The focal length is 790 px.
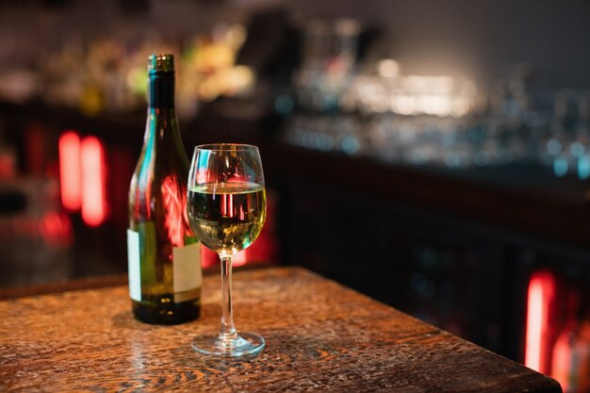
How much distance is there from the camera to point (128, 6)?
6977 millimetres

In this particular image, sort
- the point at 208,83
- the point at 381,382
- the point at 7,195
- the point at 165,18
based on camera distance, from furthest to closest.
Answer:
the point at 165,18, the point at 208,83, the point at 7,195, the point at 381,382

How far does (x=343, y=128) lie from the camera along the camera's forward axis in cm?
346

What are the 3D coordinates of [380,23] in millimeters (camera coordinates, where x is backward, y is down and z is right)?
(-4078, -896, 441)

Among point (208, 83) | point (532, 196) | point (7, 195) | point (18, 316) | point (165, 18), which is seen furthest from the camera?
point (165, 18)

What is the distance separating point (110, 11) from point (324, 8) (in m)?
3.97

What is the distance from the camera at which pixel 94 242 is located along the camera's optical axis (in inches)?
239

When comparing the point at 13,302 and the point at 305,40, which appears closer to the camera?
the point at 13,302

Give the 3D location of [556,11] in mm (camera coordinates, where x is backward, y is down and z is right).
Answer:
(-3020, -707, 1001)

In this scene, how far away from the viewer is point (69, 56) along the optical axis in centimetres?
746

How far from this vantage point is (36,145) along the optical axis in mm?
7270

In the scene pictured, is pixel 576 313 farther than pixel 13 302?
Yes

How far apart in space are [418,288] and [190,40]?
3.76 meters

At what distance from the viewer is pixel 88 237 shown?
20.3ft

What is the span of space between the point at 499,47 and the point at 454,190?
115 centimetres

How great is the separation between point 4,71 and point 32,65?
419 mm

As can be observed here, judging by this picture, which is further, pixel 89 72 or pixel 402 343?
pixel 89 72

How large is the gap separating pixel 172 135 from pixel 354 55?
3030 millimetres

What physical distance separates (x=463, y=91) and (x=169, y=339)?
2623mm

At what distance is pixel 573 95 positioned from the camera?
9.33 ft

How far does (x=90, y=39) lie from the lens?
8.08 meters

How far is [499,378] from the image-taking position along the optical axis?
857mm

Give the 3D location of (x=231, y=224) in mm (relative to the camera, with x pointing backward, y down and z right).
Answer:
(-946, 34, -76)
